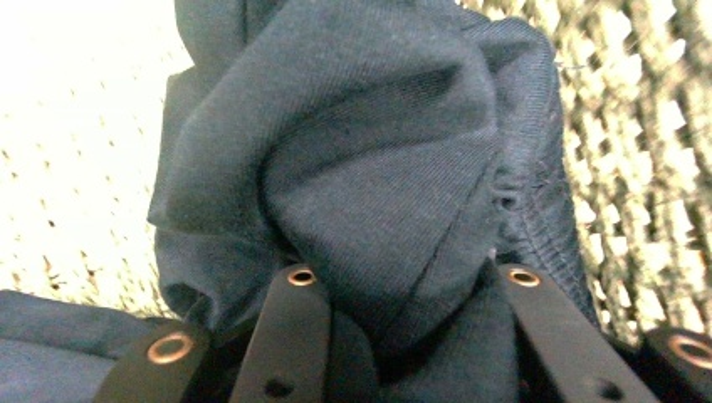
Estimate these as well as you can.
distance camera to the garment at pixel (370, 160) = 7 cm
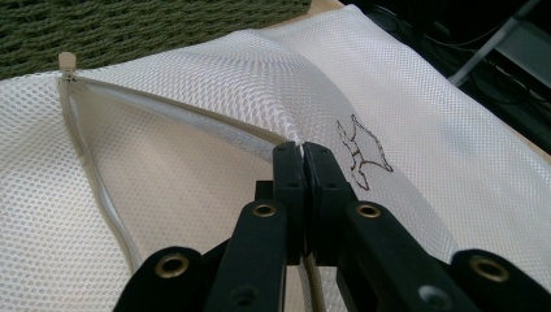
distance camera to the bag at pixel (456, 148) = 31 cm
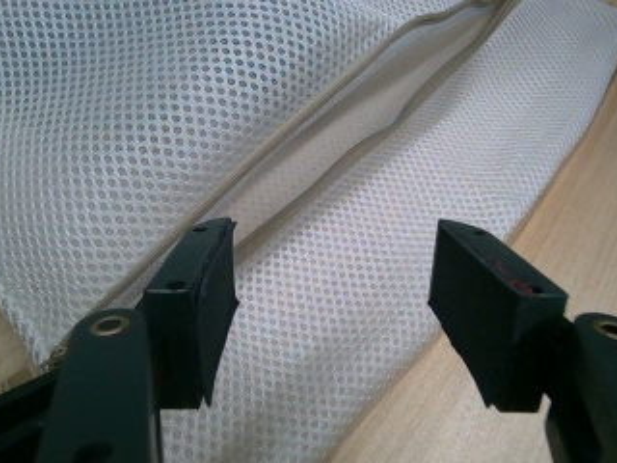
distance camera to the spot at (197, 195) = 15 cm
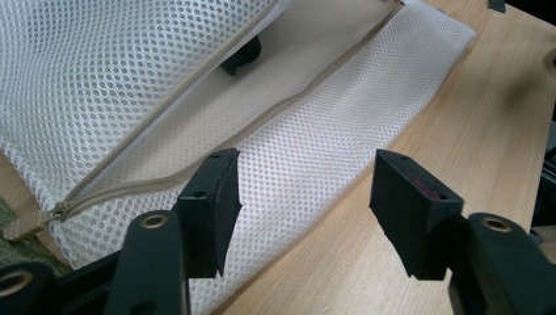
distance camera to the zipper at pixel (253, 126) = 21 cm
